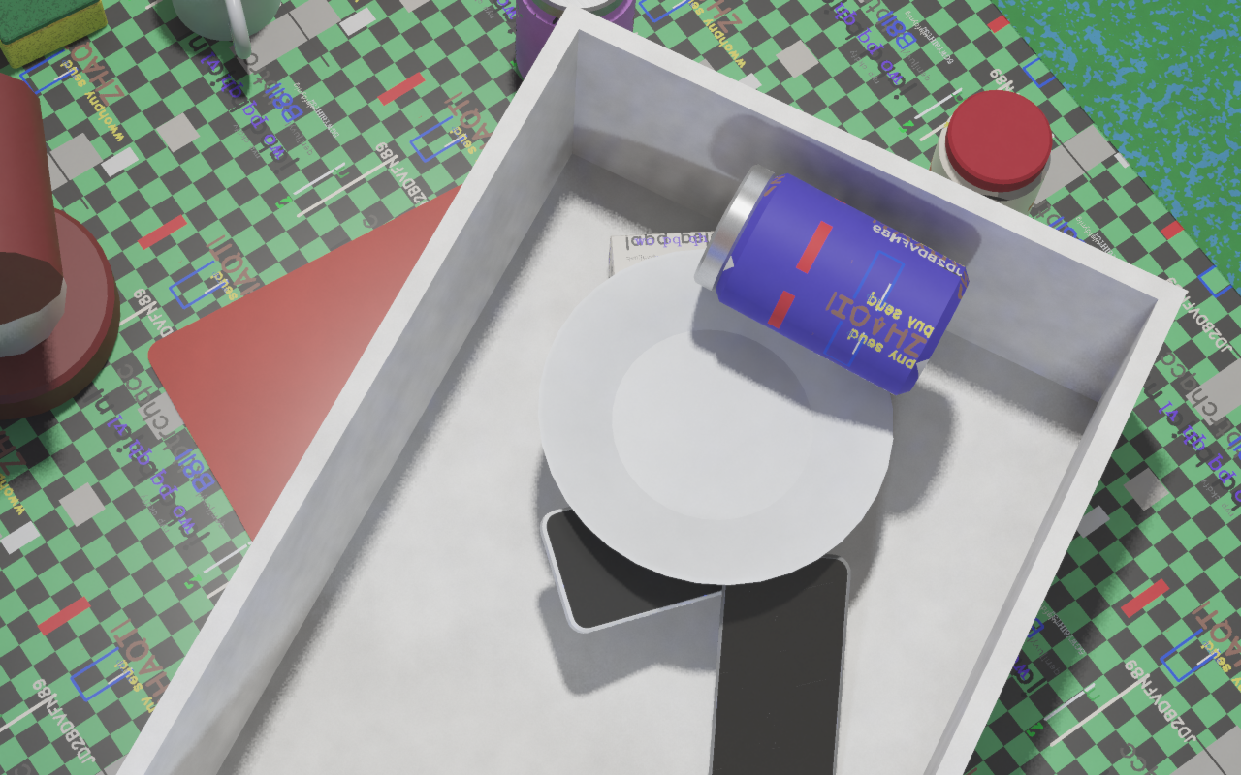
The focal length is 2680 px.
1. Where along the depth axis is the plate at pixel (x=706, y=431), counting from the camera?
~1.60 m
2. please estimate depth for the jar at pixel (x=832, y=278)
~1.54 m
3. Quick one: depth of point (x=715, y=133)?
~1.62 m
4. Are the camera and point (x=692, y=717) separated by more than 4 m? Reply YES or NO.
NO
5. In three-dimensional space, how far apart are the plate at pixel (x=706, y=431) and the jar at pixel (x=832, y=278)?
~0.13 m
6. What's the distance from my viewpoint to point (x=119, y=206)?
~1.72 m
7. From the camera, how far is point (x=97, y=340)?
~1.65 m
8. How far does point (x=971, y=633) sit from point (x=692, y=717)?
~0.18 m
